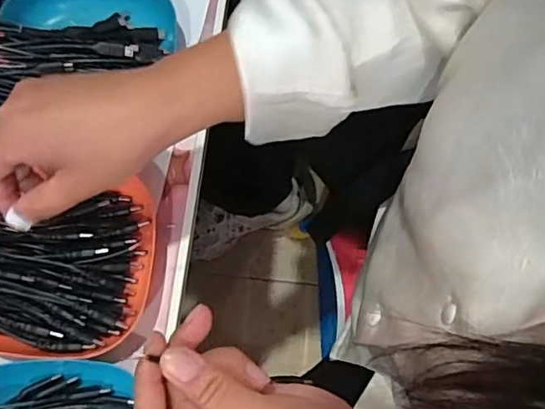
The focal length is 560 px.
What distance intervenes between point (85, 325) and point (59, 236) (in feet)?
0.214

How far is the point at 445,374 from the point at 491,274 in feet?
0.179

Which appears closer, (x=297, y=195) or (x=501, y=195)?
(x=501, y=195)

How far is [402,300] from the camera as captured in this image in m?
0.330

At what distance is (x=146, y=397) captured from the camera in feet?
0.832

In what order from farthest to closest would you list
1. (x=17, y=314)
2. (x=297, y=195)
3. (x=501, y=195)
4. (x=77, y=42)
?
(x=297, y=195), (x=77, y=42), (x=17, y=314), (x=501, y=195)

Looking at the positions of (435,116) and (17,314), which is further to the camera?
(17,314)

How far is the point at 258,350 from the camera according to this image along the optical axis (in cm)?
88.3

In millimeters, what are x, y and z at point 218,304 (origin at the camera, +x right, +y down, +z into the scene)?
(-89, 165, 899)

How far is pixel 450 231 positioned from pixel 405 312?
6.0 centimetres

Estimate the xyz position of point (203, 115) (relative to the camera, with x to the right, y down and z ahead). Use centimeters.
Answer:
(-3.9, -4.9, 31.1)

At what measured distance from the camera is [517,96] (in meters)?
0.252

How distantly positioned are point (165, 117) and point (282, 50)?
7.4cm

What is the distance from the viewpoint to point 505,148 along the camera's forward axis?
0.843 feet

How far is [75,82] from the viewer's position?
1.001ft

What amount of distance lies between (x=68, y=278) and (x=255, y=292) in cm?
55.7

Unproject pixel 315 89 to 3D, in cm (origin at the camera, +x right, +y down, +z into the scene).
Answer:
(2.4, -6.4, 32.1)

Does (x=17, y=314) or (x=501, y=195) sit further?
(x=17, y=314)

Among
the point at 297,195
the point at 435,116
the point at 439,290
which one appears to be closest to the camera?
the point at 439,290

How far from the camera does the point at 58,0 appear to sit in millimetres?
439

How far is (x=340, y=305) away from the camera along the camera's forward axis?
65.7 cm

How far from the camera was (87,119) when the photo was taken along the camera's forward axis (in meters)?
0.294
